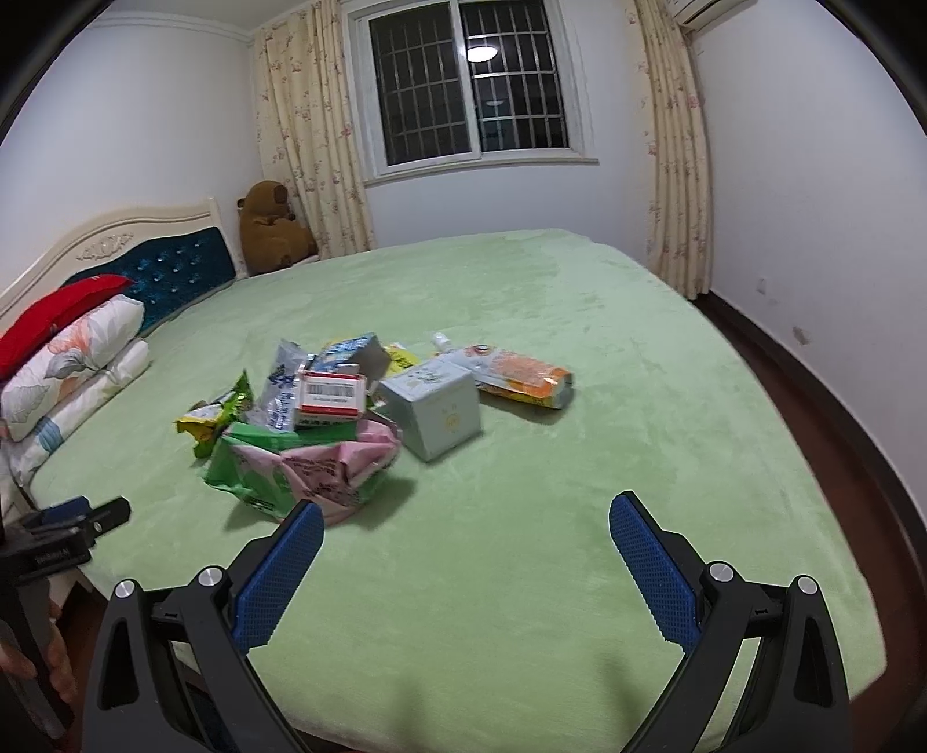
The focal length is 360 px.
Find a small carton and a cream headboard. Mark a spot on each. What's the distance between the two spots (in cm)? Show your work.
Small carton: at (433, 401), depth ≈ 28.3 cm
Cream headboard: at (175, 252), depth ≈ 132.0 cm
Offset across the image ≈ 174.3 cm
Depth offset = 132.0 - 28.3 = 103.7 cm
Distance = sqrt(offset across the image^2 + depth offset^2) = sqrt(174.3^2 + 103.7^2) = 202.8 cm
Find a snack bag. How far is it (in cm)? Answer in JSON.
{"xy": [204, 421], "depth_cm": 33.0}
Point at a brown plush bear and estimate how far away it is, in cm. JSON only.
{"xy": [275, 241], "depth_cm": 192.3}
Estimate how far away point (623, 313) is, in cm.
52.6
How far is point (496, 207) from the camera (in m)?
2.064
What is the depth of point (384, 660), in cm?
15.9
